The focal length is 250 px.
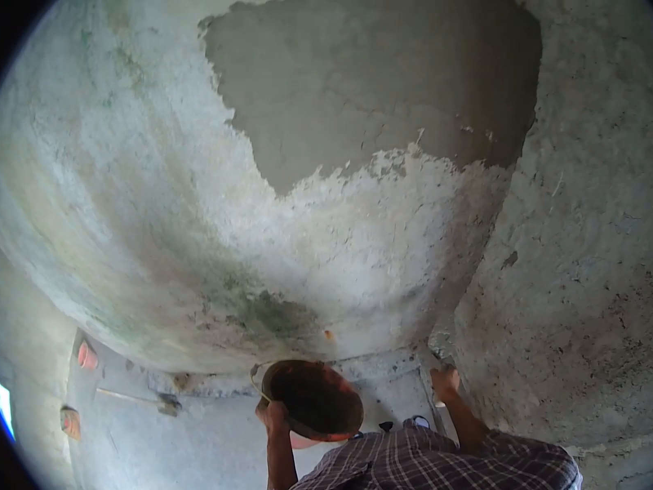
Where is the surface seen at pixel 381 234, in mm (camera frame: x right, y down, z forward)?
(134, -25, 608)

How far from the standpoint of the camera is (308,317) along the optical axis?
2.806ft

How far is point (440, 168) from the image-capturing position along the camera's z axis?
480mm

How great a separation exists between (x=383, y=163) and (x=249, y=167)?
10.09 inches

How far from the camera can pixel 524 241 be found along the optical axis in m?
0.51

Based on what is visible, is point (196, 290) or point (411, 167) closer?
point (411, 167)

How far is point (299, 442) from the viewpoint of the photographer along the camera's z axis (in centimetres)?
54.8

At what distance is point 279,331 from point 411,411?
85.5cm

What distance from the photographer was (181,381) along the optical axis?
1303 mm

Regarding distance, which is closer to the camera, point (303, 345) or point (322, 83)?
point (322, 83)

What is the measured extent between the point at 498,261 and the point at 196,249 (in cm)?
86.5

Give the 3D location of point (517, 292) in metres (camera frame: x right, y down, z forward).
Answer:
(0.551, 0.138, 0.569)

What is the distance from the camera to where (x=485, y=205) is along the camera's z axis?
1.865 ft

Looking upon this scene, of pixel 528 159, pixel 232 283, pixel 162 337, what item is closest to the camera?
pixel 528 159

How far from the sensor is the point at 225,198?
0.48 m

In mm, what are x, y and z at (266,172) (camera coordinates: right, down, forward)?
(-115, -136, 453)

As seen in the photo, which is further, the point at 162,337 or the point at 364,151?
the point at 162,337

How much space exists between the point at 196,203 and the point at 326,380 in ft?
2.07

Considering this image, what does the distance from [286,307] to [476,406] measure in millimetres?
1044

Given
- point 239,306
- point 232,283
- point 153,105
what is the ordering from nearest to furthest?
1. point 153,105
2. point 232,283
3. point 239,306

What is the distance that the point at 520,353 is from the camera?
1.883ft

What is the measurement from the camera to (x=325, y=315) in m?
0.87

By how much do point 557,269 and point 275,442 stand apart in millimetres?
727
